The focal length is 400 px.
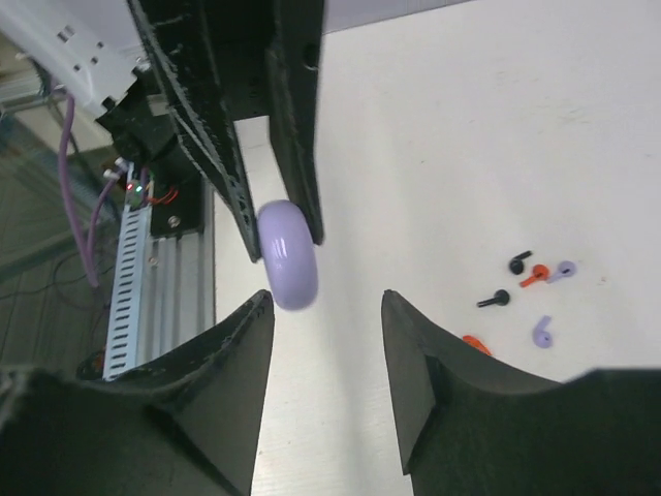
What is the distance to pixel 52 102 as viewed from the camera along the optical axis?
2.269ft

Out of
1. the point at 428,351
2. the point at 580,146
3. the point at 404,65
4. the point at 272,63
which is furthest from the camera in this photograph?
the point at 404,65

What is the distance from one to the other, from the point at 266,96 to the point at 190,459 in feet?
0.557

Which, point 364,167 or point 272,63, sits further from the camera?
point 364,167

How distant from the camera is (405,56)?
592 mm

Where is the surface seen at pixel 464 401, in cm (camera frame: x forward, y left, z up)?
(6.1, -2.0, -2.3)

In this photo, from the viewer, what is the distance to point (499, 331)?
1.301 feet

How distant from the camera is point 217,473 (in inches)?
3.05

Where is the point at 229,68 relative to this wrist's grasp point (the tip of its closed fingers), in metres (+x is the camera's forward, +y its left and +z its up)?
(0.026, 0.043, 0.097)

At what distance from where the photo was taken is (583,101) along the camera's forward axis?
50.9cm

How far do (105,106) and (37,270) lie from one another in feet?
2.231

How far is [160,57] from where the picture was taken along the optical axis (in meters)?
0.135

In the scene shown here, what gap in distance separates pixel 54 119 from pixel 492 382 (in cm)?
87.8

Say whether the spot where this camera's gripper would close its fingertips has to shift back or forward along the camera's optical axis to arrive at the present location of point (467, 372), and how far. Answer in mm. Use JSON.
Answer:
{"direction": "back", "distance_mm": 73}

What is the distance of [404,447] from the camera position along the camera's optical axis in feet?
0.356

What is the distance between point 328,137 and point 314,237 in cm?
39.1

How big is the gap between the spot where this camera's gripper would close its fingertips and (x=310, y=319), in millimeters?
288

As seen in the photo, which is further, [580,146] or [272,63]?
[580,146]

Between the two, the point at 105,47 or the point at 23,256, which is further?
the point at 23,256

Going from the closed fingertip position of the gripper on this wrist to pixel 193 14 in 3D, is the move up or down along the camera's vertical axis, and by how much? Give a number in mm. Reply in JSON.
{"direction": "up", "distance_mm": 96}

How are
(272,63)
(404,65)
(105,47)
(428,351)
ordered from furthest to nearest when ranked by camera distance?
(404,65) > (105,47) > (272,63) > (428,351)

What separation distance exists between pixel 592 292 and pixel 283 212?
0.373 meters

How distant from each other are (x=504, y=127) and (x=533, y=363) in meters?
0.294

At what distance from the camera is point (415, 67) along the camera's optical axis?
578mm

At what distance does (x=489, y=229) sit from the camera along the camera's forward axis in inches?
17.61

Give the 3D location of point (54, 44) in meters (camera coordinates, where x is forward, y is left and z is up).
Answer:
(0.371, 0.259, 0.192)

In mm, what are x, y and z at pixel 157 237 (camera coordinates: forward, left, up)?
(507, 221, 17)
